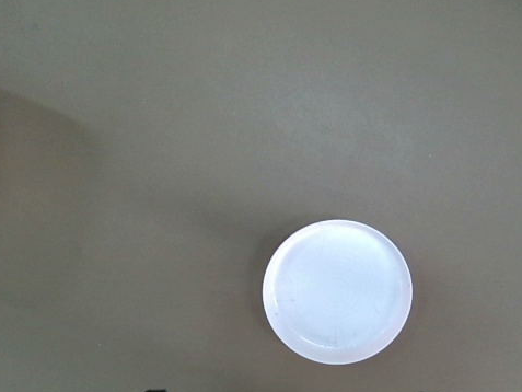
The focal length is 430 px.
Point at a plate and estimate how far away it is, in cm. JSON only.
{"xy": [338, 285], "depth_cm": 53.2}
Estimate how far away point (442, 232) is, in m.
0.526
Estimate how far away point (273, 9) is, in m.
0.482
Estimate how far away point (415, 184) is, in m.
0.516
